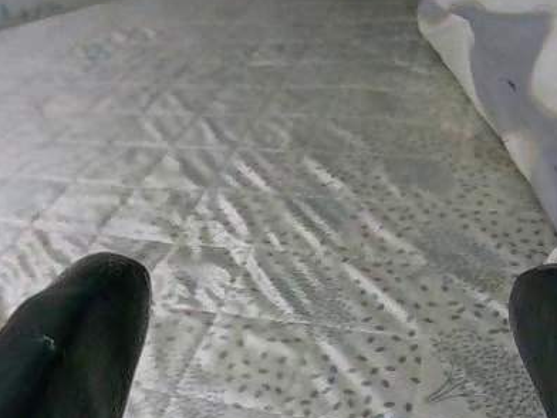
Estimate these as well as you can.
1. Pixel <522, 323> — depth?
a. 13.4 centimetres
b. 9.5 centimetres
b
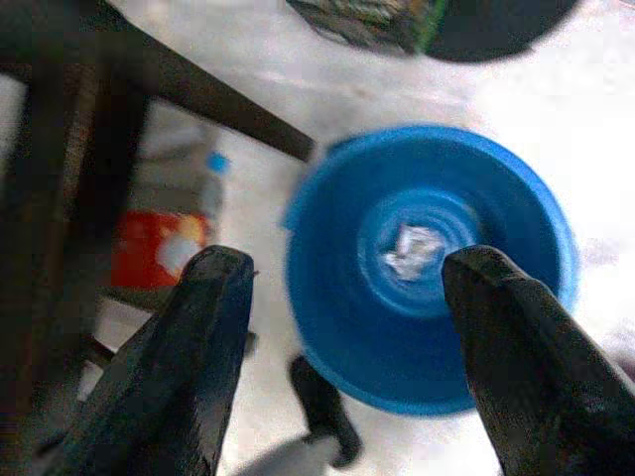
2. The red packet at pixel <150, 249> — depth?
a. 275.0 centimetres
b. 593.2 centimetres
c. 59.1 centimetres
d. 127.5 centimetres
c
